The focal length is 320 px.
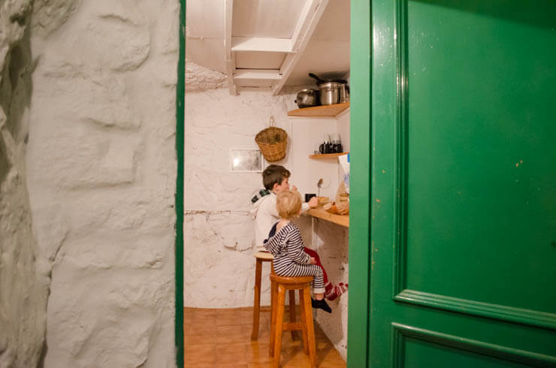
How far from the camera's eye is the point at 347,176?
1.87 m

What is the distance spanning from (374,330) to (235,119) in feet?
8.65

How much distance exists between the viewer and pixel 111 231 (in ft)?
1.93

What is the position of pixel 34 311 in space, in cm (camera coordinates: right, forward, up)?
(-41, 53, -21)

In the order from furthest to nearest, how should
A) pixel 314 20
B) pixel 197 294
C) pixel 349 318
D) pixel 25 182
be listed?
pixel 197 294, pixel 314 20, pixel 349 318, pixel 25 182

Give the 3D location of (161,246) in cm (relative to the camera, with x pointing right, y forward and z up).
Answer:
(-23, 61, -12)

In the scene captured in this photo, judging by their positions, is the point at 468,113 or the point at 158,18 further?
the point at 468,113

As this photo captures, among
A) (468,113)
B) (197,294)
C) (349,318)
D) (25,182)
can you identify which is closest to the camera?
(25,182)

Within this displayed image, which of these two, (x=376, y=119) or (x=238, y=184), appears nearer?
(x=376, y=119)

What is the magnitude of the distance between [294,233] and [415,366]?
1.20m

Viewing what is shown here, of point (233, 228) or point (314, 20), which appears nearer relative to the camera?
point (314, 20)

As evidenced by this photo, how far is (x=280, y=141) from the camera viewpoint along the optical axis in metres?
3.03

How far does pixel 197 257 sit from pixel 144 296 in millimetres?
2732

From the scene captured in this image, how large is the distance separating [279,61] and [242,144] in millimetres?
994

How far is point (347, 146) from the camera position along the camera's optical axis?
295 cm

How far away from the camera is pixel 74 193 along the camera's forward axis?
57cm

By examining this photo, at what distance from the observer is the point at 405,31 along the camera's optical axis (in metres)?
0.97

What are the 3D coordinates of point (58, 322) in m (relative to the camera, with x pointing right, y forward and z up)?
(-0.39, 0.57, -0.25)

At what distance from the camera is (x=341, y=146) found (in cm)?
297

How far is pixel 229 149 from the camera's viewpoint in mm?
3266

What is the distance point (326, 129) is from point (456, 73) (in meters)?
2.37

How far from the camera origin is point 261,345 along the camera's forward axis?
2.42m

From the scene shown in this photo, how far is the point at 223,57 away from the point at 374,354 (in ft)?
7.59
